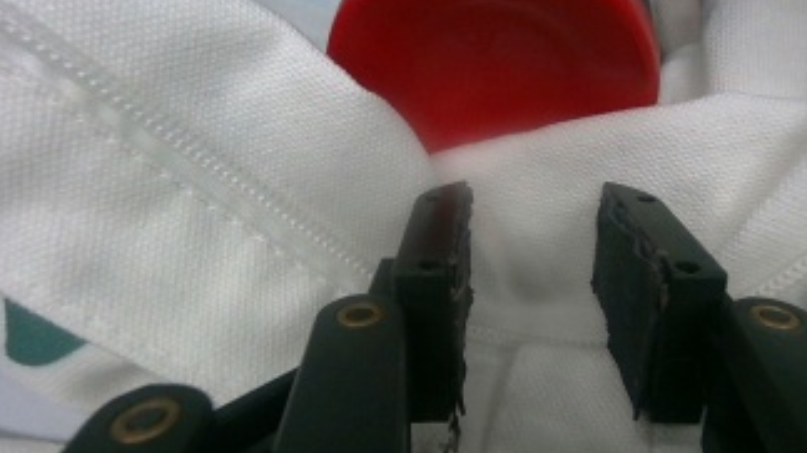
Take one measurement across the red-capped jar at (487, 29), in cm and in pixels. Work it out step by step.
Physical size ≈ 5.9 cm
Edges: (332, 29), (651, 29)
Size in pixels = 651 - 332 = 319 px
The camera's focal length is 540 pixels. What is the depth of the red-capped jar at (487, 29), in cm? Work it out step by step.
Depth = focal length × physical size / size in pixels = 540 × 5.9 / 319 = 10.0 cm
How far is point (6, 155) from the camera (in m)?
0.08
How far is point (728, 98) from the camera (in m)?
0.10
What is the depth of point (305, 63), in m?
0.10
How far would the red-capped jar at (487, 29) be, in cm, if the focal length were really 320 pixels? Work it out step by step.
Depth = focal length × physical size / size in pixels = 320 × 5.9 / 319 = 5.9 cm
